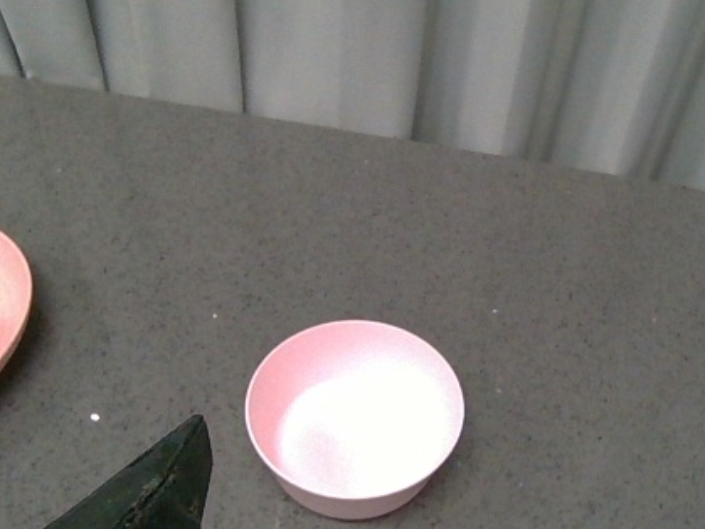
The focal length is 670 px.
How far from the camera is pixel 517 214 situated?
576mm

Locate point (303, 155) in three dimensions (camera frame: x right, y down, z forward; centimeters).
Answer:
(-4.4, -10.0, 62.8)

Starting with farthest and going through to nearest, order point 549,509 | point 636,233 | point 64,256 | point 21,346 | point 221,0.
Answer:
point 221,0
point 636,233
point 64,256
point 21,346
point 549,509

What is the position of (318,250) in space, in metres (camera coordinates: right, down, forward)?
(-0.025, -0.011, 0.528)

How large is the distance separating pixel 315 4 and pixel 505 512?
0.457 m

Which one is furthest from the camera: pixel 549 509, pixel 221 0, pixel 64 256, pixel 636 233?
pixel 221 0

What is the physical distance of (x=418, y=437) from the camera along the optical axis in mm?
393

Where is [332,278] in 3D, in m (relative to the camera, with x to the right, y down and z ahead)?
(-0.014, 0.011, 0.504)

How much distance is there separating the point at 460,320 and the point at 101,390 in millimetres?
238

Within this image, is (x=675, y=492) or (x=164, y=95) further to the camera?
(x=164, y=95)

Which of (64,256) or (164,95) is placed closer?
(64,256)

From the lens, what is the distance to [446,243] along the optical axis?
54.2 cm

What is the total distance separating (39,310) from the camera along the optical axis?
0.469 m

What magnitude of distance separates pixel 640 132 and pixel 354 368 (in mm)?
400

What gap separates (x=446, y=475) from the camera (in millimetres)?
380

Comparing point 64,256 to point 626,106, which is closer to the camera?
point 64,256

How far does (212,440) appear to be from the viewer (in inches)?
15.53

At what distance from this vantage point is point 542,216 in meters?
0.578

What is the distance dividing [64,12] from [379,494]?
0.545m

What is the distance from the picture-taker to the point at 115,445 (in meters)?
0.391

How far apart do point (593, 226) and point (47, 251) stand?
1.432 feet

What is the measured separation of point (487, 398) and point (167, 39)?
44.8 cm

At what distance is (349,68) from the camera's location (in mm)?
637
